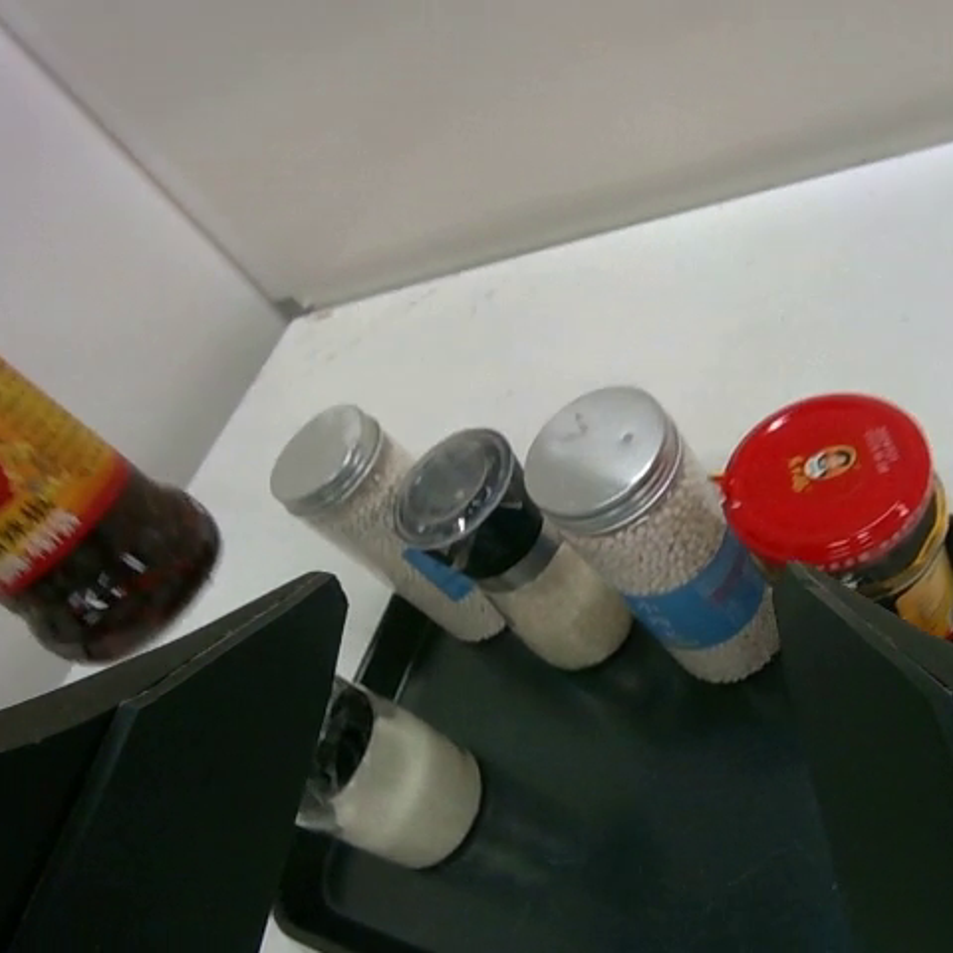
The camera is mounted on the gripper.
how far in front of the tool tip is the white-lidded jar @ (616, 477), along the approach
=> about 3.6 inches
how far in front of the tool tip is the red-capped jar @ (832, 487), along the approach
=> about 2.8 inches
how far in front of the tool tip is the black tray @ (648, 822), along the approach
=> about 1.0 inches
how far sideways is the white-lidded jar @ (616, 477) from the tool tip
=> 0.7 inches right
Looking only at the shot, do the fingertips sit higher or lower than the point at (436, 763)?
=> higher
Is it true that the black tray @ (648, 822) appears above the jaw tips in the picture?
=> no
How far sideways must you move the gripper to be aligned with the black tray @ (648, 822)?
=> 1.3 inches right
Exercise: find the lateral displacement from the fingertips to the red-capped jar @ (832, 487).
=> 3.2 inches right
